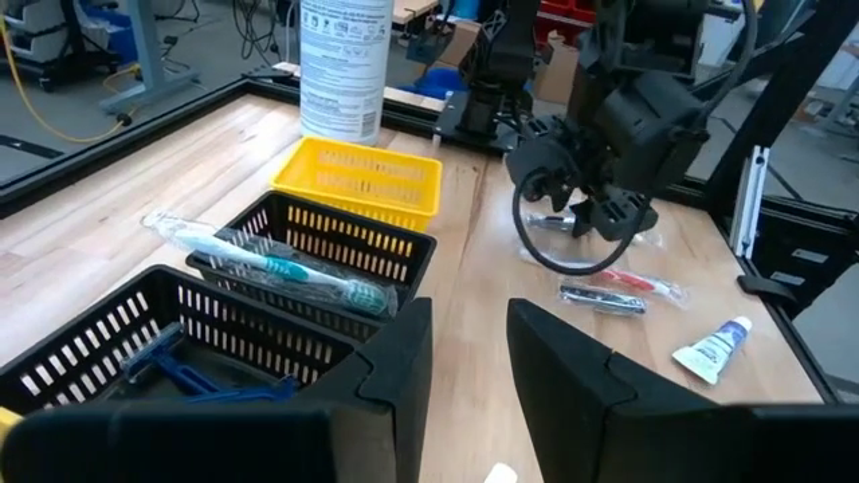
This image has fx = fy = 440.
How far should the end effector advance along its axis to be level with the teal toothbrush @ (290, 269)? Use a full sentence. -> For the fingertips to be even with the teal toothbrush @ (290, 269), the arm must advance 19.8 cm.
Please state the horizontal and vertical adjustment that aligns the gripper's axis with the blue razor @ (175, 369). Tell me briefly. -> Move the gripper 17.8 cm left and 11.6 cm down.
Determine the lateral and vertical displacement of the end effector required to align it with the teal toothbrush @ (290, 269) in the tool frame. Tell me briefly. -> Move the gripper 11.6 cm left and 7.0 cm down.
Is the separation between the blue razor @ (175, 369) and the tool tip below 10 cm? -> No
